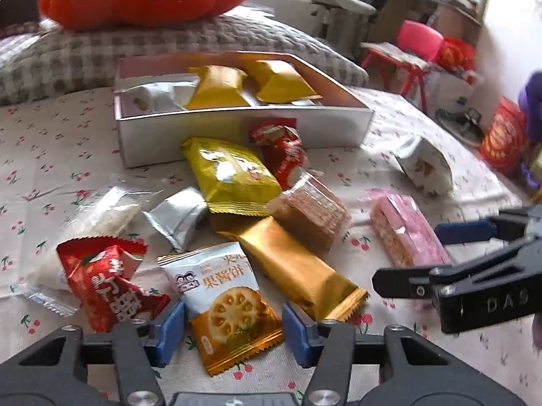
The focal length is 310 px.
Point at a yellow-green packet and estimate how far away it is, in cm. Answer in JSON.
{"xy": [231, 173], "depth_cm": 20.1}
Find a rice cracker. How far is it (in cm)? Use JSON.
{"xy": [100, 225], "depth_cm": 18.0}
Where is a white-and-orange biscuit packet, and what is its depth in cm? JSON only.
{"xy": [231, 303], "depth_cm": 15.5}
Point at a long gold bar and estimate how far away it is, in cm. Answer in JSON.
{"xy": [297, 269], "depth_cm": 17.7}
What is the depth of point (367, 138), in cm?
33.3
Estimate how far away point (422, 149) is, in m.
0.25
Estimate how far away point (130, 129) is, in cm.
21.9
